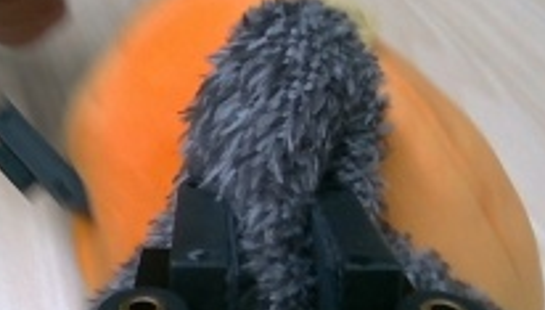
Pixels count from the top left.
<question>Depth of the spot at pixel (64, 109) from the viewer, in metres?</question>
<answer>0.270 m</answer>
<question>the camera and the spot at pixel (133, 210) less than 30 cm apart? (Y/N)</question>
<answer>Y</answer>
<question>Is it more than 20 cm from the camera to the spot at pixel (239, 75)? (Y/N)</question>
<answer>N</answer>
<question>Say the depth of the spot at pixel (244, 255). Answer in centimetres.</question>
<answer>8.4 cm</answer>
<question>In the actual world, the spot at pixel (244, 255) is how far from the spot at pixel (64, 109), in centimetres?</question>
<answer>21.3 cm</answer>
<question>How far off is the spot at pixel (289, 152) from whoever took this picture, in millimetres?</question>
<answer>89 mm</answer>
